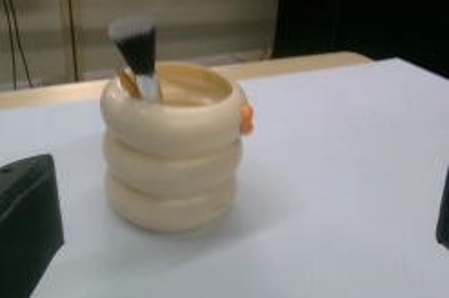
<question>What does the cream ribbed holder measure across? Use a full sentence.</question>
<answer>The real-world width of the cream ribbed holder is close to 9.3 cm.</answer>
<question>From the camera, how far is the cream ribbed holder? Use a full sentence.</question>
<answer>Relative to the camera, the cream ribbed holder sits at a depth of 23.8 cm.</answer>
